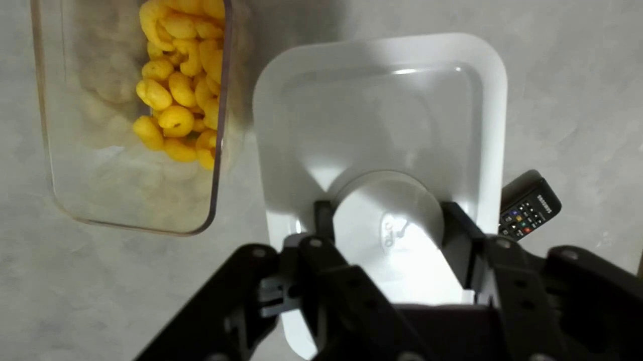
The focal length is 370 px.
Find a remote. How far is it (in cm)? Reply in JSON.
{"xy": [530, 203], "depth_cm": 38.3}
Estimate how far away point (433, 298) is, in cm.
18.5
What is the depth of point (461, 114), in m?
0.166
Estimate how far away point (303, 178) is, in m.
0.171
